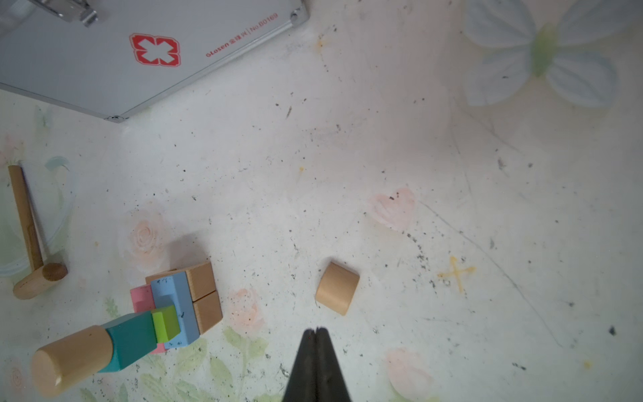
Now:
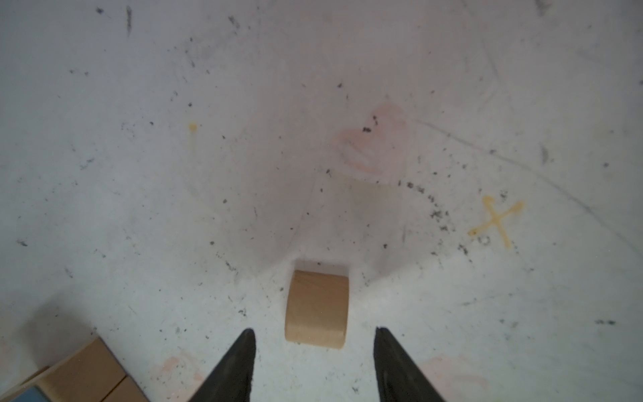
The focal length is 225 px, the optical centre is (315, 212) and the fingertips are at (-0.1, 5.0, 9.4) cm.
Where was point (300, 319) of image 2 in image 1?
[326, 289]
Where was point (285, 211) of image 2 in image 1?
[335, 227]
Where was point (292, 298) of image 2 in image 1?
[324, 277]
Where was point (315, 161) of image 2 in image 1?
[359, 206]
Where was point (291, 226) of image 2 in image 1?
[336, 236]
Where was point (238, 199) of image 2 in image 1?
[312, 212]
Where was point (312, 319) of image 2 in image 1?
[333, 293]
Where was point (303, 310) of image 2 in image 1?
[328, 285]
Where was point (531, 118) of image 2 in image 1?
[487, 221]
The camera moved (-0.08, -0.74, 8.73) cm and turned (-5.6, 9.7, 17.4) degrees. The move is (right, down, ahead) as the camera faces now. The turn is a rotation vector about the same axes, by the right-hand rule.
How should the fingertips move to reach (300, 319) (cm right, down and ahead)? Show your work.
Match in image 1: (326, 289)
Lens distortion: small
Without the rotation = (326, 289) rotated by (5.6, -9.7, -17.4) degrees = (307, 264)
Disparity in y = 264 − 319 = -55 px
Pixels from centre = 264 − 212 = 52 px
Depth = (focal length × move down − pixels from centre × move ahead) ÷ disparity = (225 × (-0.74) − 52 × 8.73) ÷ (-55) = (-166.5 − 453.96) ÷ (-55) = -620.46 ÷ (-55) = 11.3 cm
Right of the camera ≈ -0.7 cm
Down from the camera ≈ 5.0 cm
From the fingertips = (right, down, depth) − fingertips = (-0.7, 5.0, 11.3) − (-0.1, 5.0, 9.4) = (-0.6, 0.0, 1.9) cm
Between the fingers? no
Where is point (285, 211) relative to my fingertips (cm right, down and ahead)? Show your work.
Match in image 1: (335, 227)
Lens distortion: small, but non-square pixels can throw off triangulation
Depth ≈ 11.4 cm
Right of the camera = (x − centre x) × depth ÷ focal length = (285 − 315) × 11.4 ÷ 225 = -1.5 cm
Down from the camera = (y − centre y) × depth ÷ focal length = (211 − 212) × 11.4 ÷ 225 = -0.1 cm
From the fingertips = (right, down, depth) − fingertips = (-1.5, -0.1, 11.4) − (-0.1, 5.0, 9.4) = (-1.4, -5.1, 2.0) cm
Between the fingers? no
